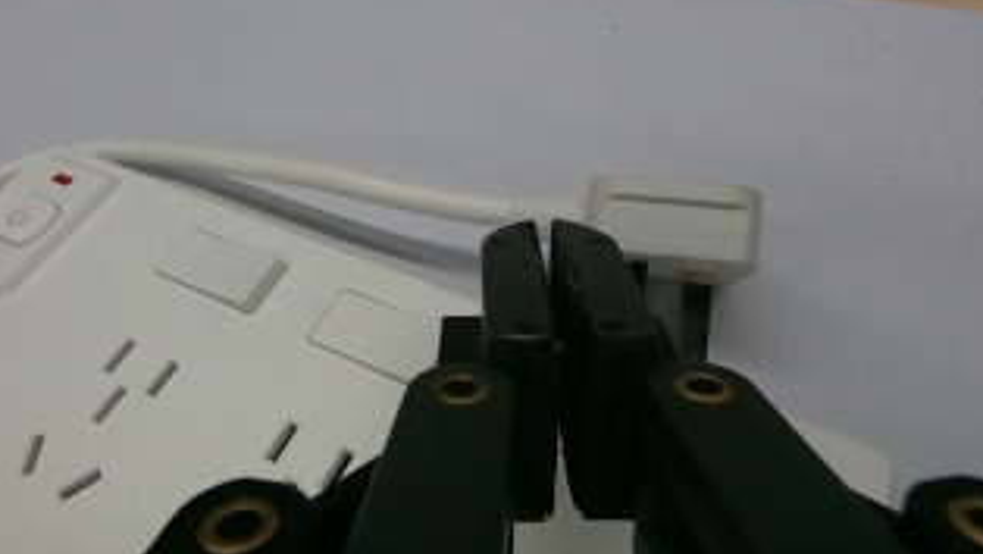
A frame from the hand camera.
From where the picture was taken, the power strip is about 14.2 centimeters away.
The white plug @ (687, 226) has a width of 1.7 centimeters.
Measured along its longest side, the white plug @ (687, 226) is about 3.2 centimeters.
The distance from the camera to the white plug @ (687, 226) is 13.5 centimeters.
